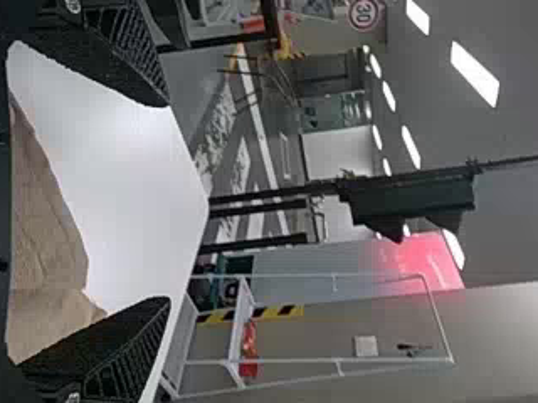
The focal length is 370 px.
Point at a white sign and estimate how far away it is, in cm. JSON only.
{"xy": [367, 17], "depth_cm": 573.0}
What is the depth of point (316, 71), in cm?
796.8
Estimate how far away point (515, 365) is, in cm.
195.0
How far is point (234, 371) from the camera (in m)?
1.848
